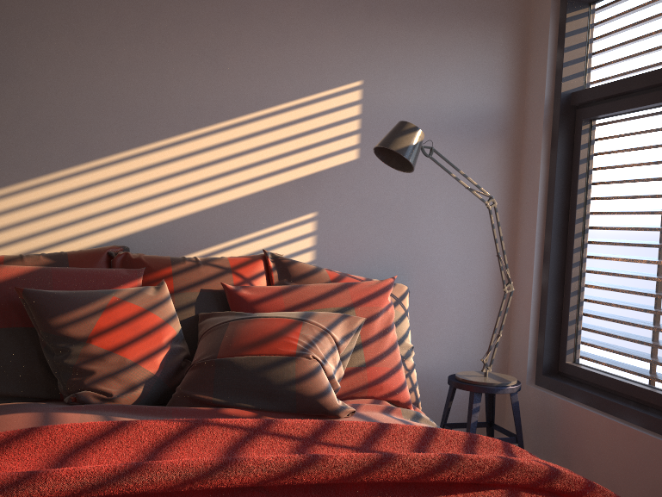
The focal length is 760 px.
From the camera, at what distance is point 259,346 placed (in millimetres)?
2621

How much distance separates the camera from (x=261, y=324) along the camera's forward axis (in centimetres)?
275

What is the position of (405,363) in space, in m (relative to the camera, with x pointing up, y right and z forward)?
(-0.50, 0.33, 3.31)

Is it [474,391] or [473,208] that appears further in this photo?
[473,208]

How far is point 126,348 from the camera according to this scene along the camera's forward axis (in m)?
2.64

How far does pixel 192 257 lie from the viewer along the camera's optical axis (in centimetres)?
331

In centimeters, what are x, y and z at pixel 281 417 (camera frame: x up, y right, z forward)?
(-56, -17, 251)

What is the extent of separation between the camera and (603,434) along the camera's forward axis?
3193 mm

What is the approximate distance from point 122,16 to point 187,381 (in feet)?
5.70

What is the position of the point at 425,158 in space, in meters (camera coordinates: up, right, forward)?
(0.44, 0.47, 3.82)

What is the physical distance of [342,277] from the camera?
11.3ft

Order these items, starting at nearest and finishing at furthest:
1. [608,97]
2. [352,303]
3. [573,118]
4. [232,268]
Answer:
[352,303] < [232,268] < [608,97] < [573,118]

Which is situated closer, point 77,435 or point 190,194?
point 77,435

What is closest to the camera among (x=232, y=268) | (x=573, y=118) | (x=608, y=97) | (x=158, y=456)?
(x=158, y=456)

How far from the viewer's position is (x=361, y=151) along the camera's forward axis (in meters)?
3.73

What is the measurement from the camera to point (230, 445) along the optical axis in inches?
73.9

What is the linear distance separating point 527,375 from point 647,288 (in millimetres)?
823

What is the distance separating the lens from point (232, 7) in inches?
139

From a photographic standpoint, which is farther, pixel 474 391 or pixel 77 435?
pixel 474 391

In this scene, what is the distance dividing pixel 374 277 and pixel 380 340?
793mm

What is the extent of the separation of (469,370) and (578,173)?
113 centimetres

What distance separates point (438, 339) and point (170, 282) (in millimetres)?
1449

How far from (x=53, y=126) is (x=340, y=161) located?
4.30 ft
